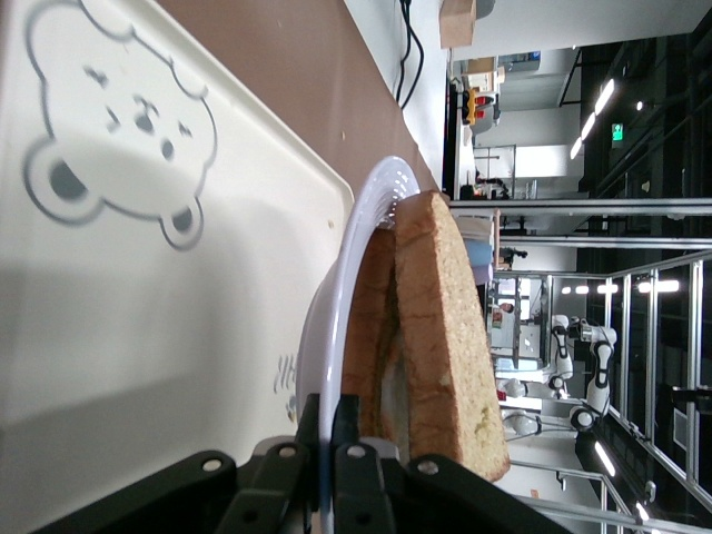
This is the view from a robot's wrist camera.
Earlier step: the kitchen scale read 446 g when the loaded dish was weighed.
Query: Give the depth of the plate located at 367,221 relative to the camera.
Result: 182mm
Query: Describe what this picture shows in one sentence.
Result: A black gripper holds the edge of a pale plate with bread on it beside a cream tray with a bear drawing, with white robot arms and metal frames in the background.
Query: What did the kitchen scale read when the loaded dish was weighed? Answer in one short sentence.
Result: The kitchen scale read 446 g.
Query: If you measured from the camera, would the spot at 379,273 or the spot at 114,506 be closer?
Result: the spot at 114,506
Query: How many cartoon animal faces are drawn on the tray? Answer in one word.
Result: One
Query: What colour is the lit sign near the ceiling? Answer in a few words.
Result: Green and white
